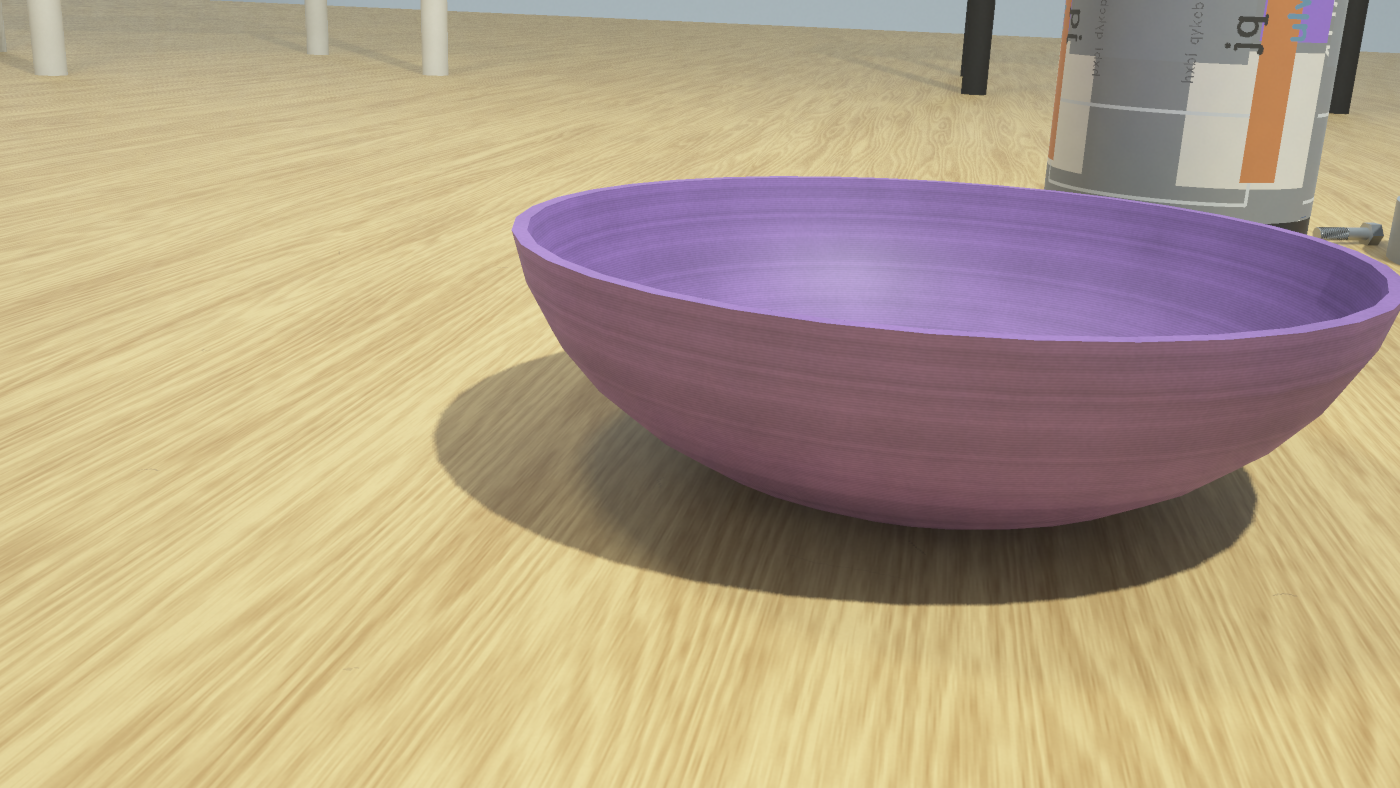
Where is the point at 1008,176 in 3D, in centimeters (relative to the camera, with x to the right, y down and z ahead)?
(18.0, -12.7, 76.5)

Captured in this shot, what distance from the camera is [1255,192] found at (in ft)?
1.172

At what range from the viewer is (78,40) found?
1.817 meters

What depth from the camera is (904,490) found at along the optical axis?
0.212m

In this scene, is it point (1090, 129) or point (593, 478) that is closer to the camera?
point (593, 478)

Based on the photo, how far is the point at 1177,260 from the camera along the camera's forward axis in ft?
1.030

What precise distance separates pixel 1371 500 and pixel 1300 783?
0.399 ft

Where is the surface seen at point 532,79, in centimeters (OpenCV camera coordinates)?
(-18.1, -33.9, 141.2)

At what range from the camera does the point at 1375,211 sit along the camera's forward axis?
68.4 centimetres

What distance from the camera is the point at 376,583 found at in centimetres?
21.5

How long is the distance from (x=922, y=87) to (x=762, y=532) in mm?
1385

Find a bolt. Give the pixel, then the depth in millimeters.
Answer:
[1361, 234], 576 millimeters

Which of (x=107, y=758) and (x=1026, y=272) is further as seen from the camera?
(x=1026, y=272)

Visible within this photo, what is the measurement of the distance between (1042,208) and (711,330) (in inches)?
6.56

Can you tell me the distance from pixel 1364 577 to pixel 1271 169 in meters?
0.160

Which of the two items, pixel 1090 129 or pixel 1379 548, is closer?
pixel 1379 548

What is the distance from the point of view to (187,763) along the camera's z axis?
0.537 feet

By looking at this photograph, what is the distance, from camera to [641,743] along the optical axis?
172 millimetres
